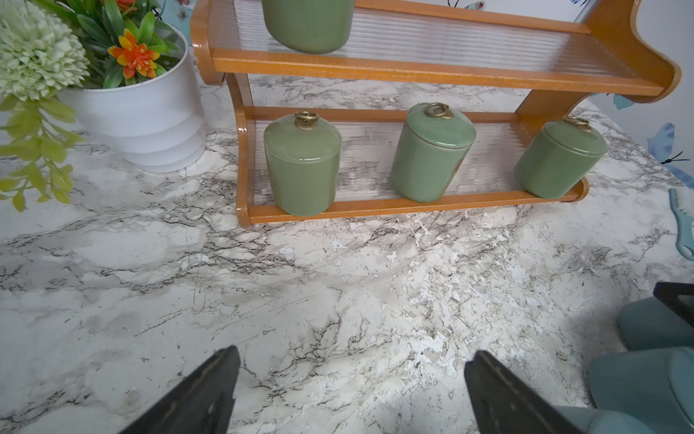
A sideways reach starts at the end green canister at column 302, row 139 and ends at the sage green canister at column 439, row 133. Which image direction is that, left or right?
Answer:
right
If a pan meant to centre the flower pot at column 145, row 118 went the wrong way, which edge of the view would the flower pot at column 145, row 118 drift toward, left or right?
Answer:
left
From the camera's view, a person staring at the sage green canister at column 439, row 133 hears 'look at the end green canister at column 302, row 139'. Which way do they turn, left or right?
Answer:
left
